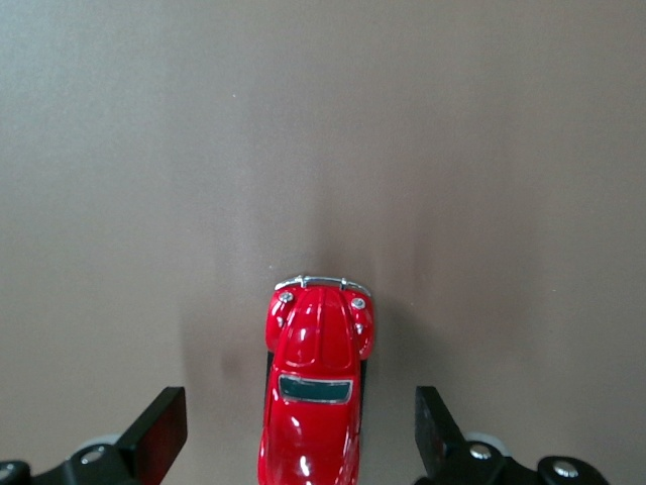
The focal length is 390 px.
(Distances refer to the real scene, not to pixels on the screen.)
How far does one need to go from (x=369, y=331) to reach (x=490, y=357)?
67 mm

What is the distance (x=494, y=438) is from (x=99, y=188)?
213 mm

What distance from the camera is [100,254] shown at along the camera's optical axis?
0.176 metres

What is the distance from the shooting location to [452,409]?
185mm

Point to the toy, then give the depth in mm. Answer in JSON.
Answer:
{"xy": [313, 404], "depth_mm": 139}

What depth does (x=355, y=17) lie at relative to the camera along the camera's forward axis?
0.531 ft

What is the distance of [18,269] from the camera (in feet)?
0.580

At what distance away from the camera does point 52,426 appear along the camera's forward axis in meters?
0.191

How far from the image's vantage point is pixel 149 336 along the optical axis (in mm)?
181

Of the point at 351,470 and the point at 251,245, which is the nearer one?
the point at 351,470

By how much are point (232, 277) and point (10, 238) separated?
0.102 m

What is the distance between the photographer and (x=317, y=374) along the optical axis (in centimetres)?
13.9

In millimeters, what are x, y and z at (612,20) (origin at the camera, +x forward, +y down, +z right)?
(161, -93, 118)

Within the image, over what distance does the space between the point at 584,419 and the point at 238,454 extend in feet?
0.544

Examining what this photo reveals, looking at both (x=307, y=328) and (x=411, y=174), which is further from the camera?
(x=411, y=174)

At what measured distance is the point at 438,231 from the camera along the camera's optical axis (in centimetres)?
17.2

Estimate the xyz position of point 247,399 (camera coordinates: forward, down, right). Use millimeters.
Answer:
(186, 73, -37)
